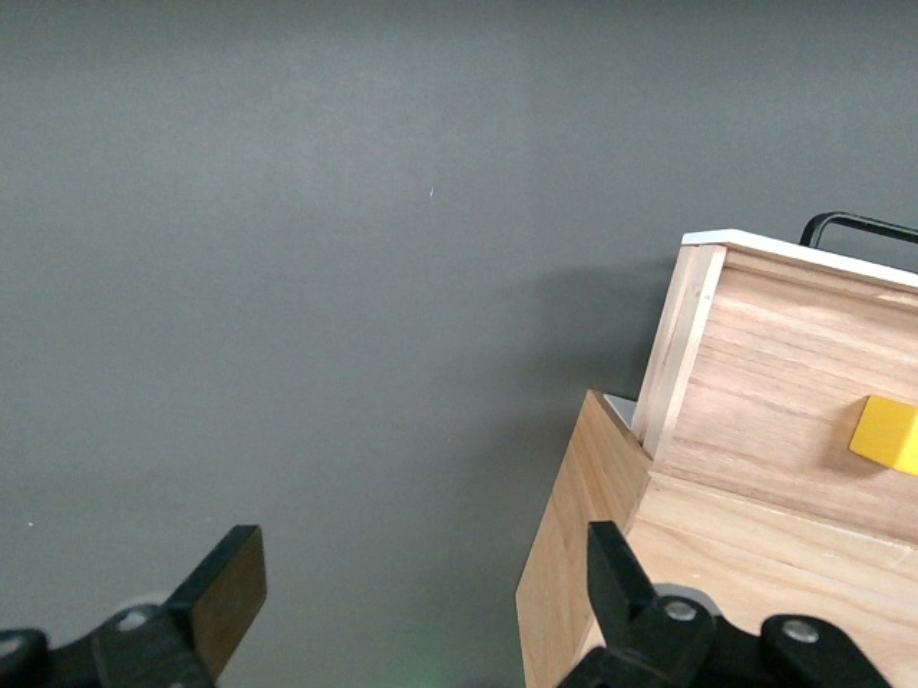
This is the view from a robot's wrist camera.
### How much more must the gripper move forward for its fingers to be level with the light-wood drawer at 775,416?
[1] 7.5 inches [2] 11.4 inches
[2] 11.4 inches

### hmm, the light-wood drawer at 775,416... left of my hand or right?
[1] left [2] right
[2] right

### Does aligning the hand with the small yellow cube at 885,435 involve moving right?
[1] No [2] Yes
[2] Yes

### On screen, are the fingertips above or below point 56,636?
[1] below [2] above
[2] above

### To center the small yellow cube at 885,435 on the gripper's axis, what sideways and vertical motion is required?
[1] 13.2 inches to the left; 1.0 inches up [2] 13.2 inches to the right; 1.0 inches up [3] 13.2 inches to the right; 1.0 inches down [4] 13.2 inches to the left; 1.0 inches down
[3] 13.2 inches to the right; 1.0 inches down

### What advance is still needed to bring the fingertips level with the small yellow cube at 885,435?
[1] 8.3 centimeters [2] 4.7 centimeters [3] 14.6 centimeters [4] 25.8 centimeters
[4] 25.8 centimeters

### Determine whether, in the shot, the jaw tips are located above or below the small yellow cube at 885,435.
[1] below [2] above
[1] below

